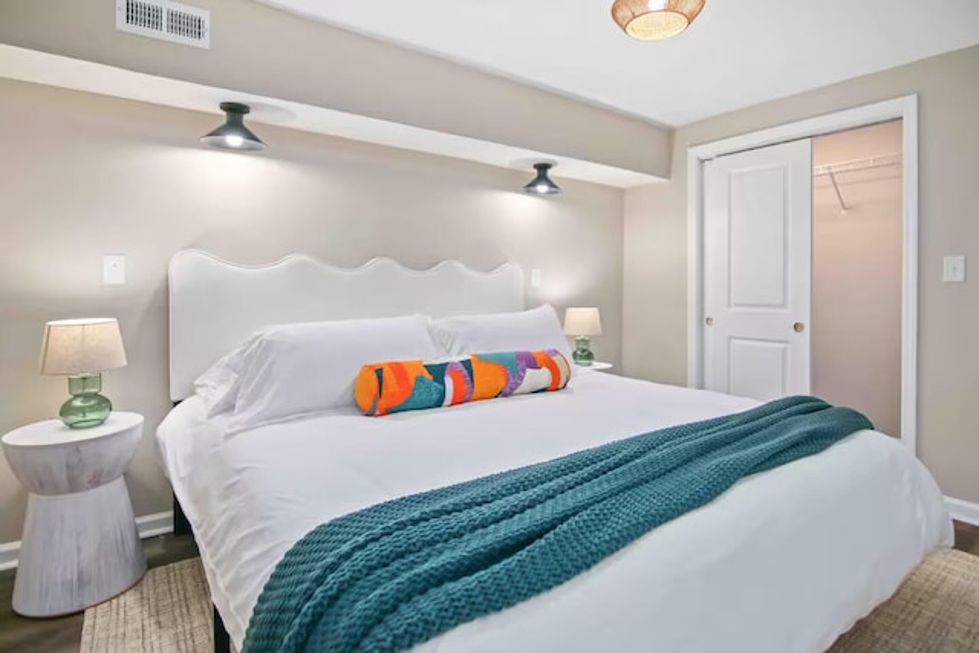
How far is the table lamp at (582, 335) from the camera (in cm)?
354.3
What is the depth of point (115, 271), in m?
2.24
